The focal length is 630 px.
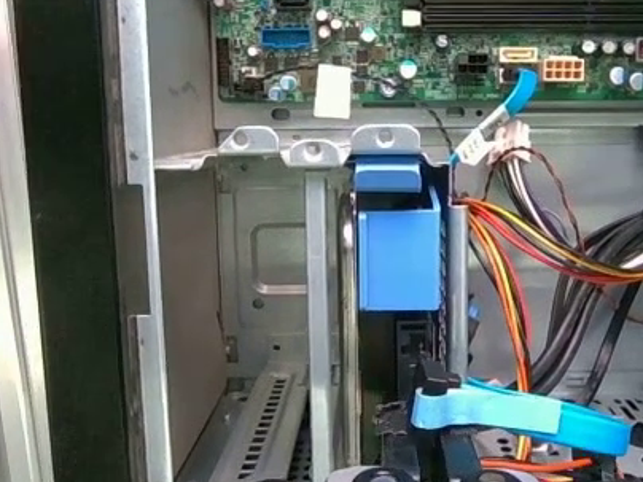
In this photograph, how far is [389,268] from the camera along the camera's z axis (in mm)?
165

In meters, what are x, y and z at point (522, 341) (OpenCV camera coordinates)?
(0.081, 0.040, 0.249)

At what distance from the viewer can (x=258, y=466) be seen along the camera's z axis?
238 mm

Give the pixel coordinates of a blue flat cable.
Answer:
(518, 417)

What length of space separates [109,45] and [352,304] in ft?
0.29

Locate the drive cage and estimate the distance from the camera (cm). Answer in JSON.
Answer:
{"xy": [263, 295], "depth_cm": 33.5}

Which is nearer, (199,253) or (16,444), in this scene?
(199,253)

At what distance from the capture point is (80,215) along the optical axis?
0.497ft

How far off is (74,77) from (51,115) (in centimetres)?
1.0

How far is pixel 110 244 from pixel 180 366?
4.19 inches

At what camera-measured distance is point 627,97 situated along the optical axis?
0.29 metres

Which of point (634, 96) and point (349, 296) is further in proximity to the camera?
point (634, 96)

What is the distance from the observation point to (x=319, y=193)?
16.6 cm

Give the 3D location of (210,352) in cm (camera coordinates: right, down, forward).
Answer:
(-5.0, 5.1, 29.8)

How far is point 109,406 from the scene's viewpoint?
160mm

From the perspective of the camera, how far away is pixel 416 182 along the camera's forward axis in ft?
0.51

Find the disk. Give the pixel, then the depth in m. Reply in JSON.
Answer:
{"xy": [398, 250], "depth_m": 0.164}

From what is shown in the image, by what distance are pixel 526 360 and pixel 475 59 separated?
137 millimetres

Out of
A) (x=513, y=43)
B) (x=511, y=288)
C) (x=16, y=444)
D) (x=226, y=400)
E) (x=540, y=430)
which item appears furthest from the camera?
(x=16, y=444)

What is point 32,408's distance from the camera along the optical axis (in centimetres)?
36.1
